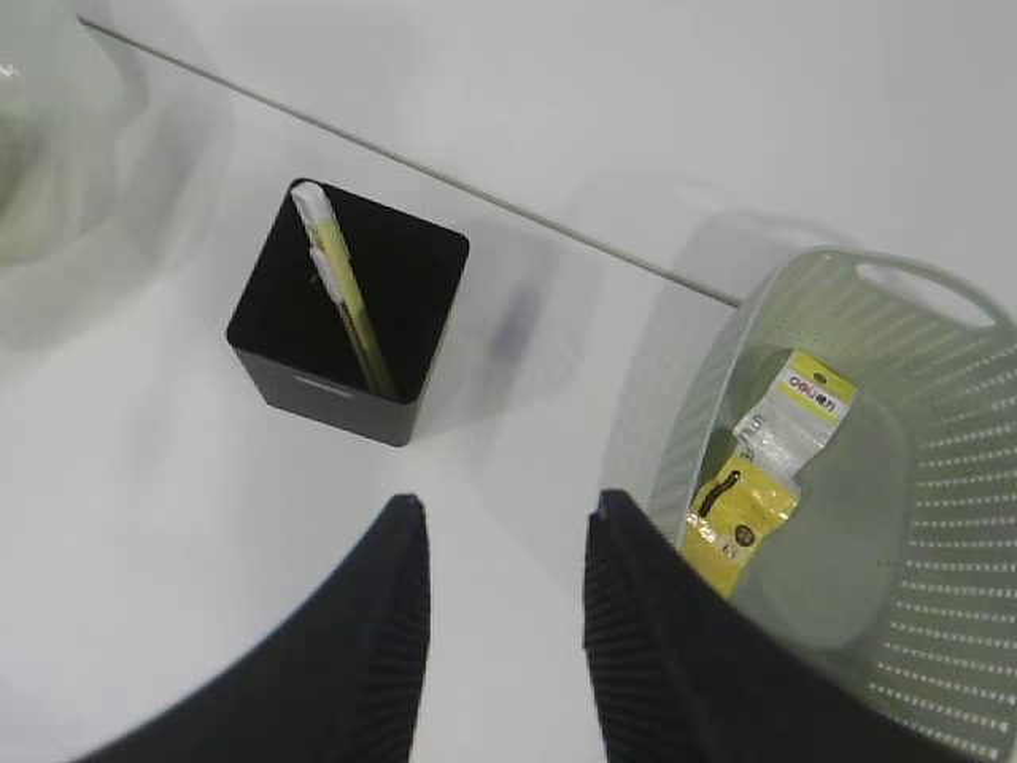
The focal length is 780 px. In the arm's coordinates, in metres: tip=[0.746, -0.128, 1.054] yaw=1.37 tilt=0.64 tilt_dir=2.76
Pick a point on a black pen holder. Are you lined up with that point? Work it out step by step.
Black pen holder: at (288, 337)
Going straight down, the gripper lands at: (423, 511)
Error right in the picture ≈ -0.059 m
Error up in the picture ≈ 0.072 m
Picture right, in the arm's axes = (cos(yaw), sin(yaw)) = (cos(1.37), sin(1.37)) = (0.199, 0.980)
Picture up, in the arm's axes = (-sin(yaw), cos(yaw)) = (-0.980, 0.199)
Move = error right · picture right + error up · picture up = -0.059 · (0.199, 0.980) + 0.072 · (-0.980, 0.199) = (-0.082, -0.043) m
Target = tip + move = (0.746, -0.128) + (-0.082, -0.043) = (0.664, -0.171) m
Distance to move = √((-0.082)² + (-0.043)²) = 0.093 m
Lined up (within 0.02 m)? 0.093 ≥ 0.02, so no
